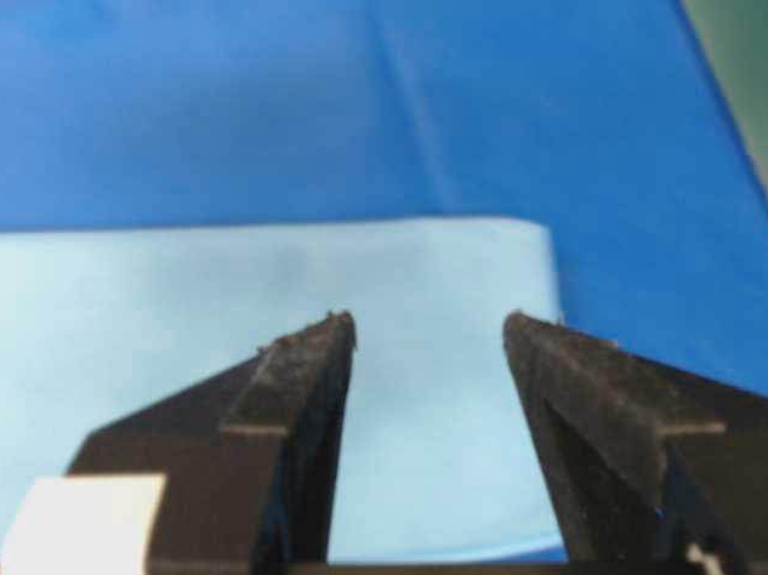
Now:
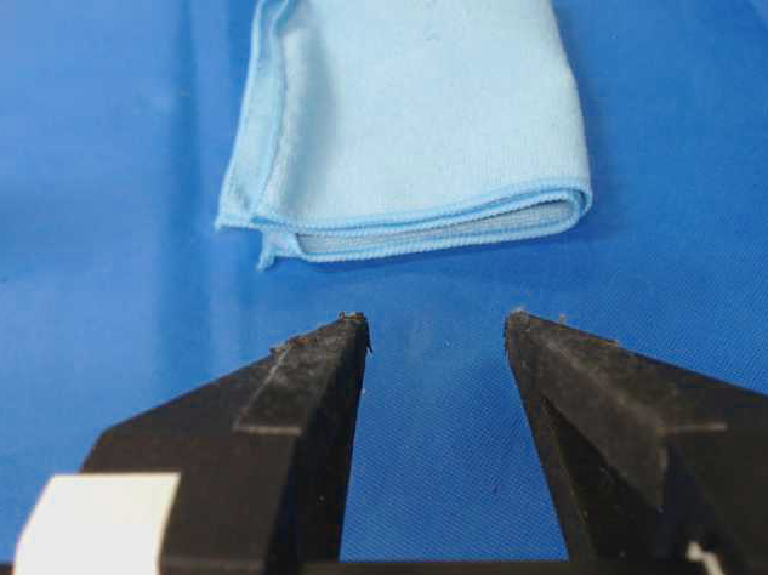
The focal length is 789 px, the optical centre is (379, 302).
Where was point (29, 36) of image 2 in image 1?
out of view
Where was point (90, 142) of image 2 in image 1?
out of view
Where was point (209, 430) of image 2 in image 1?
on the gripper
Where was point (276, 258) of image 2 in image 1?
out of view
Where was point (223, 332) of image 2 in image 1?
out of view
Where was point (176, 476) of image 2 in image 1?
on the gripper
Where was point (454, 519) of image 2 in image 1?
out of view
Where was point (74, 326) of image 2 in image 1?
out of view
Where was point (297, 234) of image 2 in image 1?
out of view
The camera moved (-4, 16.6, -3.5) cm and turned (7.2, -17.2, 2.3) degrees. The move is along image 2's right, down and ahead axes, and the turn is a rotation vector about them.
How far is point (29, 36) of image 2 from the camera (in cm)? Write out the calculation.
In image 1: out of view, so can't triangulate
Depth by eye ≈ 45.3 cm
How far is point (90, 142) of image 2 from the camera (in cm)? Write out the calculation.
In image 1: out of view, so can't triangulate
Depth by eye ≈ 39.6 cm
